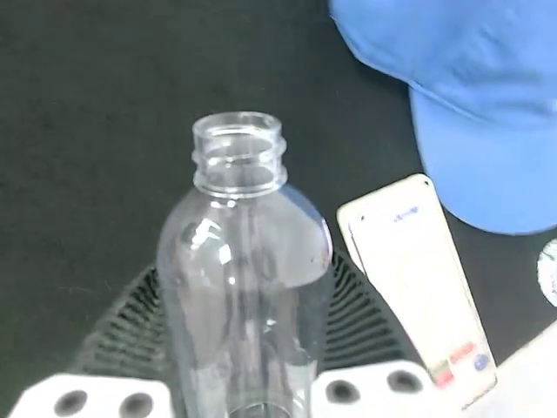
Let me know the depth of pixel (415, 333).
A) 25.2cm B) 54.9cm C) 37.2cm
A)
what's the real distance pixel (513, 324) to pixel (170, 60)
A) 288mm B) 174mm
A)
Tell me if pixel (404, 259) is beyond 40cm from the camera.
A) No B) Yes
A)
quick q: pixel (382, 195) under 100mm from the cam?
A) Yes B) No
B)
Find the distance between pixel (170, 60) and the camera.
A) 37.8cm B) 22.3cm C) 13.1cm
B)
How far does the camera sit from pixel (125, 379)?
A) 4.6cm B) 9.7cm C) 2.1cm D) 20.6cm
B)
